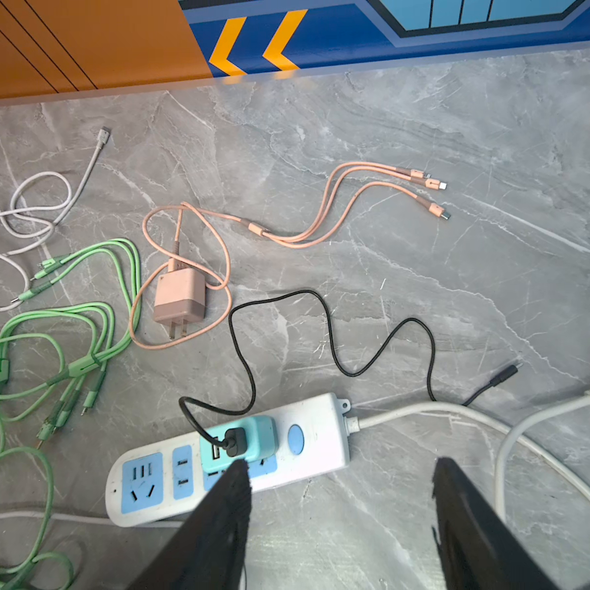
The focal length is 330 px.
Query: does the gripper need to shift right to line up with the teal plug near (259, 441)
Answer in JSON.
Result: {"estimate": false}
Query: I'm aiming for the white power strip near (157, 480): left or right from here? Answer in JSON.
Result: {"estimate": "left"}
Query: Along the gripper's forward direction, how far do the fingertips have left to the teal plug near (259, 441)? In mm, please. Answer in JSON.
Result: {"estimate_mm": 89}
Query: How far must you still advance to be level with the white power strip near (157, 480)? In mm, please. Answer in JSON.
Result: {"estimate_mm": 104}
